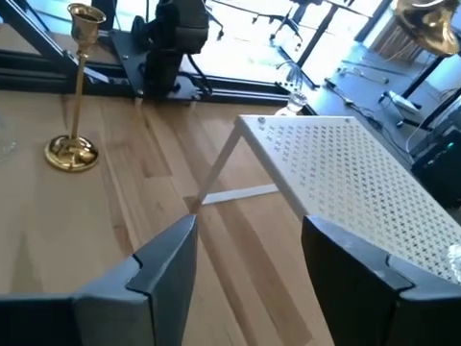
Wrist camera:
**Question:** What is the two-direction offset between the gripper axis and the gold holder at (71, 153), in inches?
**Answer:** left: 8.3in, down: 2.4in

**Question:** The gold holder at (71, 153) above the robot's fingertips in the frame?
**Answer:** yes

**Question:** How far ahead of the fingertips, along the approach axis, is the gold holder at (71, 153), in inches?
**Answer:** 11.4in

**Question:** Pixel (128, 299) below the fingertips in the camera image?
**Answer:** yes

